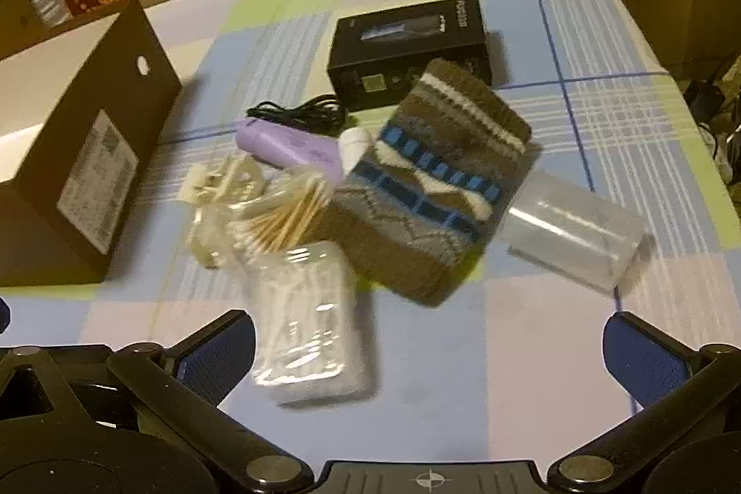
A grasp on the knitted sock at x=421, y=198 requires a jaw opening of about 8.4cm.
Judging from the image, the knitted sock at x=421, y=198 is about 13.9cm long.
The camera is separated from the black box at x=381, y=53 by 40.6cm.
